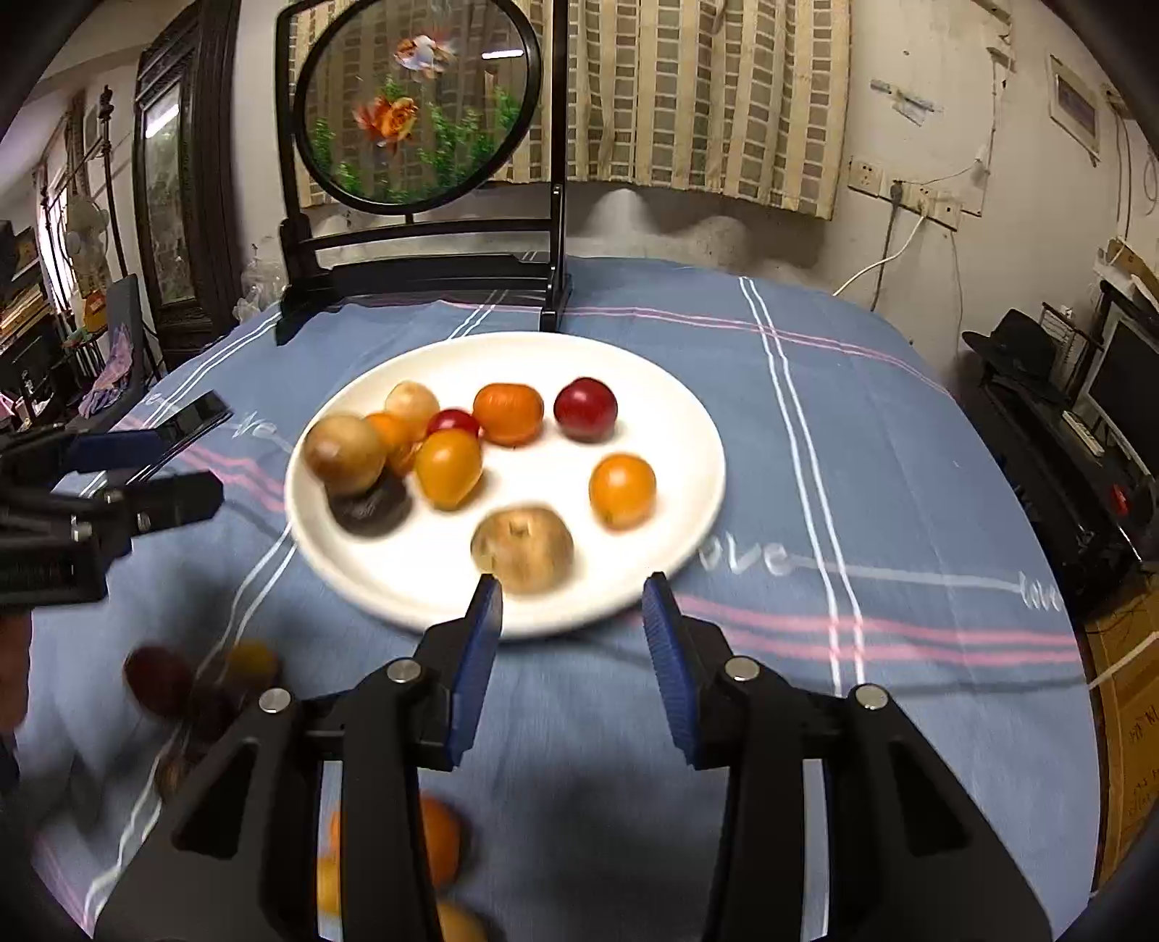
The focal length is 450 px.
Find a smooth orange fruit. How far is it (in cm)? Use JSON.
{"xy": [448, 462], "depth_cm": 22.3}
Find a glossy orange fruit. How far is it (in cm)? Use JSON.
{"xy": [621, 488], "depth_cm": 21.9}
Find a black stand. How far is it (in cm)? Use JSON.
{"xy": [316, 285], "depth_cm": 47.3}
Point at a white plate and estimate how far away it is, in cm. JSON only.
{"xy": [416, 577], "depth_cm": 20.7}
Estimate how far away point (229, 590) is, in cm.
19.4
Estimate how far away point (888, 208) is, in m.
0.728
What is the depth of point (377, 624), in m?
0.191
